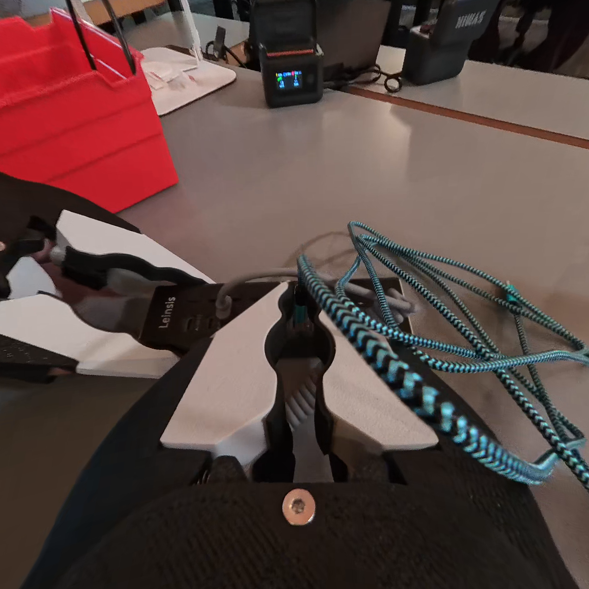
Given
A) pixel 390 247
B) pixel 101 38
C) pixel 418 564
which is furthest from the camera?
pixel 101 38

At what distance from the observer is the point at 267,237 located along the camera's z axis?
0.831 feet

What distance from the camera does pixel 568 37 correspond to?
4.577ft

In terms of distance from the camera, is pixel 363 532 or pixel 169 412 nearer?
pixel 363 532

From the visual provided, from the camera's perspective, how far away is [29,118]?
19.9 cm

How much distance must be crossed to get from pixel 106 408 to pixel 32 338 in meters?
0.066

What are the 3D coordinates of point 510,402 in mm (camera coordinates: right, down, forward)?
(127, 64, 160)

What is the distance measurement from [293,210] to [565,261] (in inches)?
8.83

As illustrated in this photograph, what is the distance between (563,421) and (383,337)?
0.141m

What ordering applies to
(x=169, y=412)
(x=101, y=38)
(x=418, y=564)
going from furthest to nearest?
(x=101, y=38) > (x=169, y=412) > (x=418, y=564)

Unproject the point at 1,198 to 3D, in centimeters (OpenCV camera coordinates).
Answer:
(-14.7, -4.7, 15.0)

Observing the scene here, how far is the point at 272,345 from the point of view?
0.097m

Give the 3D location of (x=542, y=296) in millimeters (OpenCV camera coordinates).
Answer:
(179, 2, 199)

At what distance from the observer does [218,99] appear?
0.416 metres

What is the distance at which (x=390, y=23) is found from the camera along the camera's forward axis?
1.570 metres

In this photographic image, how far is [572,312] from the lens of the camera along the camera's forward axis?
7.49 inches

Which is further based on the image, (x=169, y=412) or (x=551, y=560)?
(x=169, y=412)

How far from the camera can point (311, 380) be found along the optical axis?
0.544ft

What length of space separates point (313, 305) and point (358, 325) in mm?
37

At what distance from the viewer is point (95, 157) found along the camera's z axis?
23.9 cm

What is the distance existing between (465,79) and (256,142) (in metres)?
0.311

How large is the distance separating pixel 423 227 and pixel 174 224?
22.5 centimetres
